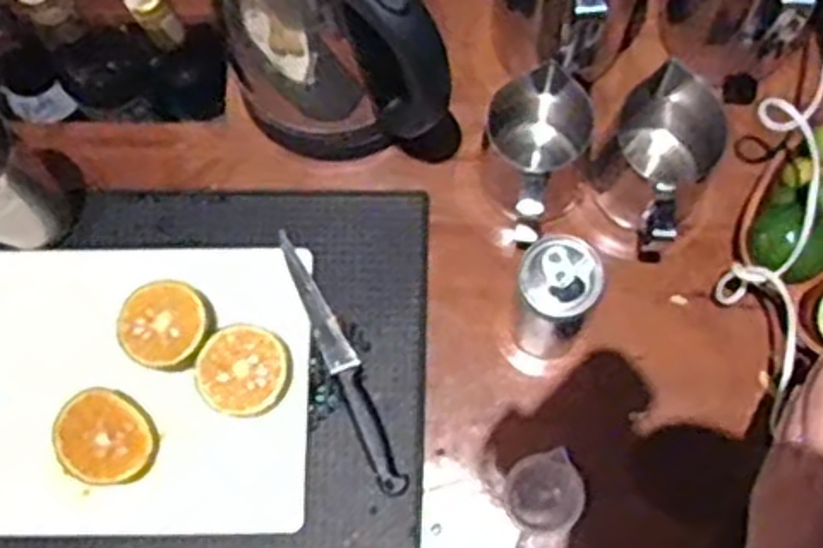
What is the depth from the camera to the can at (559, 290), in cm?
66.8
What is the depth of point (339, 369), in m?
0.715
